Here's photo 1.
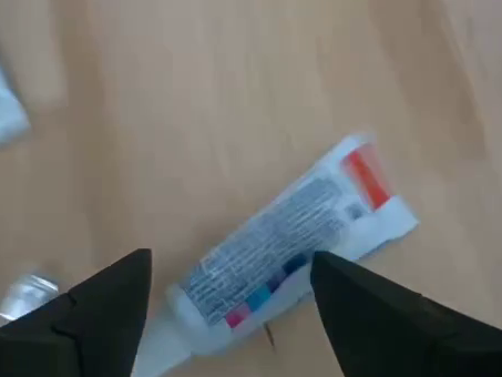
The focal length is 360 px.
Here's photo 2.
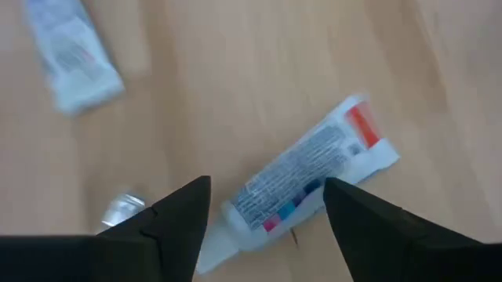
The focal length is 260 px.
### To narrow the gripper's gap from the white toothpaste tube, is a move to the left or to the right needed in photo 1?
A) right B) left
A)

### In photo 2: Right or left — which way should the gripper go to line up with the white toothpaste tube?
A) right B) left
A)

